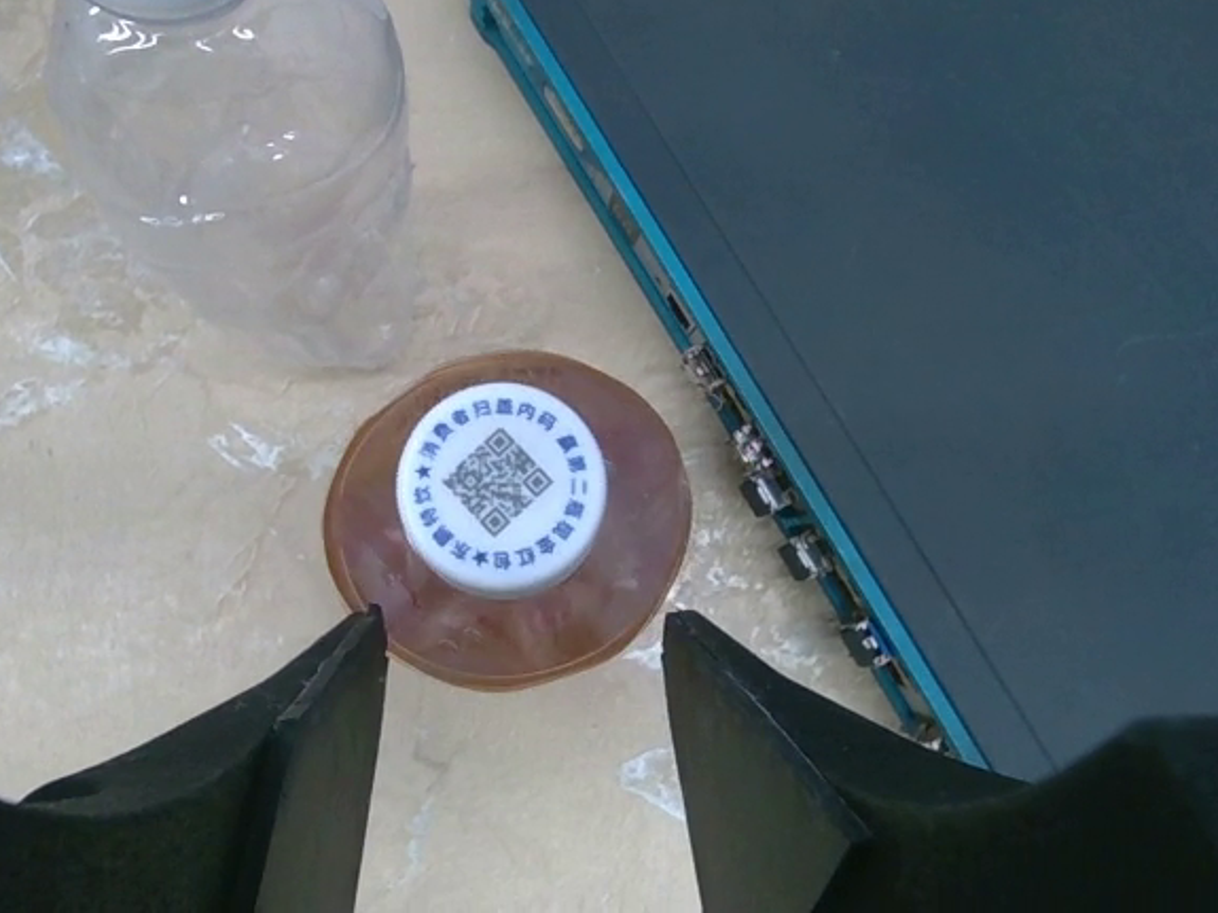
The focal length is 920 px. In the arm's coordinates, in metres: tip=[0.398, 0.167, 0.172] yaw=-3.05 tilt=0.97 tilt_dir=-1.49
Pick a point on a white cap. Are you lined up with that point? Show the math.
White cap: pixel (500, 462)
Going straight down, the gripper lands at: (524, 642)
Error right in the picture ≈ -0.003 m
Error up in the picture ≈ 0.026 m
Picture right, in the arm's axes = (cos(yaw), sin(yaw)) = (cos(-3.05), sin(-3.05)) = (-0.996, -0.091)
Picture up, in the arm's axes = (-sin(yaw), cos(yaw)) = (0.091, -0.996)
Move = error right * picture right + error up * picture up = -0.003 * (-0.996, -0.091) + 0.026 * (0.091, -0.996) = (0.005, -0.026) m
Target = tip + move = (0.398, 0.167) + (0.005, -0.026) = (0.403, 0.141) m
Distance to move = sqrt(0.005^2 + (-0.026)^2) = 0.026 m
Lined up (within 0.02 m)? 0.026 >= 0.02, so no
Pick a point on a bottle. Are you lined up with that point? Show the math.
Bottle: pixel (227, 64)
Going straight down, the gripper lands at: (524, 642)
Error right in the picture ≈ -0.045 m
Error up in the picture ≈ 0.087 m
Picture right, in the arm's axes = (cos(yaw), sin(yaw)) = (cos(-3.05), sin(-3.05)) = (-0.996, -0.091)
Picture up, in the arm's axes = (-sin(yaw), cos(yaw)) = (0.091, -0.996)
Move = error right * picture right + error up * picture up = -0.045 * (-0.996, -0.091) + 0.087 * (0.091, -0.996) = (0.053, -0.083) m
Target = tip + move = (0.398, 0.167) + (0.053, -0.083) = (0.451, 0.084) m
Distance to move = sqrt(0.053^2 + (-0.083)^2) = 0.098 m
Lined up (within 0.02 m)? 0.098 >= 0.02, so no
